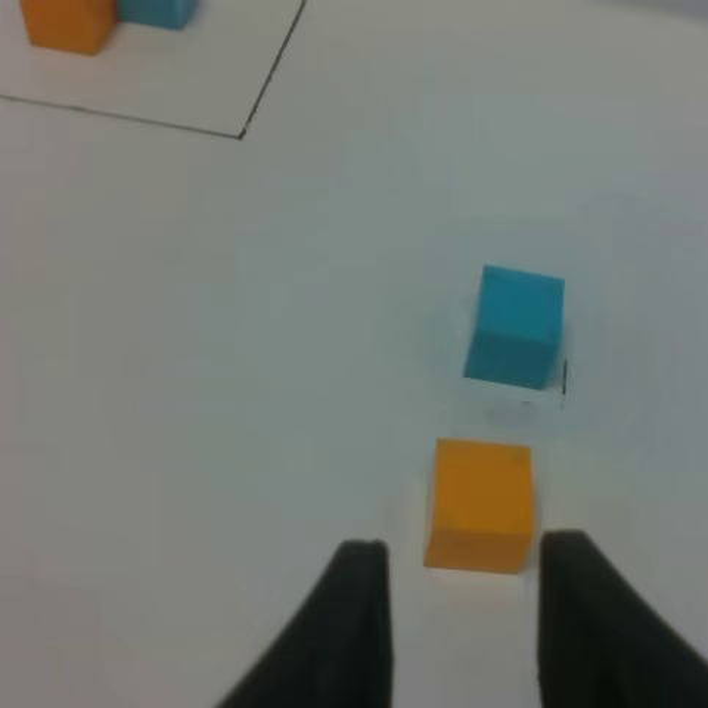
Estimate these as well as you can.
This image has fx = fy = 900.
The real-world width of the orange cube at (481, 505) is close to 4.0 centimeters.
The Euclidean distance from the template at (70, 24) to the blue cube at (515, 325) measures 34.2 centimeters.
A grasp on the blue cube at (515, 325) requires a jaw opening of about 4.1 centimeters.
